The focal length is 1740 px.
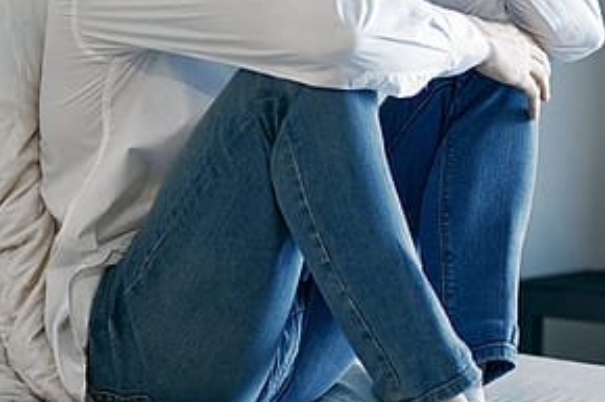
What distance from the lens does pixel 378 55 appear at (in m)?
1.62

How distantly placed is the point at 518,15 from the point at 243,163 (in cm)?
56

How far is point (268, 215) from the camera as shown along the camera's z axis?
1.61 metres

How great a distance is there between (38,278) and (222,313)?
0.98ft

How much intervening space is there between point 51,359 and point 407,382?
1.46 ft

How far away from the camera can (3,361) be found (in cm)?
185

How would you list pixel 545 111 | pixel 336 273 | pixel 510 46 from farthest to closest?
1. pixel 545 111
2. pixel 510 46
3. pixel 336 273

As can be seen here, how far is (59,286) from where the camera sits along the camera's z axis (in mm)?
1805

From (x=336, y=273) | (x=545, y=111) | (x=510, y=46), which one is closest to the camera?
(x=336, y=273)

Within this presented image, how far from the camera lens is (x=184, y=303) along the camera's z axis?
1.67 metres

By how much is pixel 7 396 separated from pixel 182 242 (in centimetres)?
29

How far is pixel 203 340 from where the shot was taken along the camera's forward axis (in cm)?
168

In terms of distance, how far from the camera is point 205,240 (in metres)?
1.64

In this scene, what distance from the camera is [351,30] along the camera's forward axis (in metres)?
1.60

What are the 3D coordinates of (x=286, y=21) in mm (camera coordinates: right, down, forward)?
(-15, -168, 1618)

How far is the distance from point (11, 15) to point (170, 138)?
28cm

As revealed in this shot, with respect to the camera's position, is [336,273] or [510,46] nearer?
[336,273]

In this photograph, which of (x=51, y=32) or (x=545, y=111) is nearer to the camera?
(x=51, y=32)

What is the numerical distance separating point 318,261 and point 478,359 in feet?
0.97

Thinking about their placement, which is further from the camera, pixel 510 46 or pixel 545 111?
pixel 545 111

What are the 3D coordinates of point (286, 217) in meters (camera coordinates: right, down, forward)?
(-0.01, 0.02, 1.58)

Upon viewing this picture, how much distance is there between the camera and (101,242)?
1800 mm

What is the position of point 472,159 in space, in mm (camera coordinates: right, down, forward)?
(177, -43, 1806)
